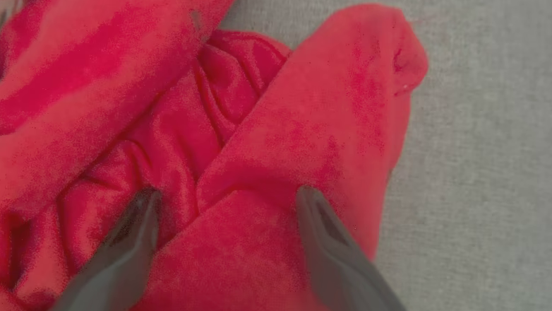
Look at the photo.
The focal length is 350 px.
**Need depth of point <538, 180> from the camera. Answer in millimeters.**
I'd say 148 mm.

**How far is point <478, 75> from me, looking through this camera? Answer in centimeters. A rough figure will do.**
It's 15 cm away.

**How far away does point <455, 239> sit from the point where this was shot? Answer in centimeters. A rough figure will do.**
14 cm from the camera.

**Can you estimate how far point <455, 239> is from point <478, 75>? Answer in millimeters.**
They're about 69 mm apart.

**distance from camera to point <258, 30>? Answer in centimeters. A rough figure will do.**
Roughly 15 cm from the viewpoint.

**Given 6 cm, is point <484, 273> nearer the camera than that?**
No.

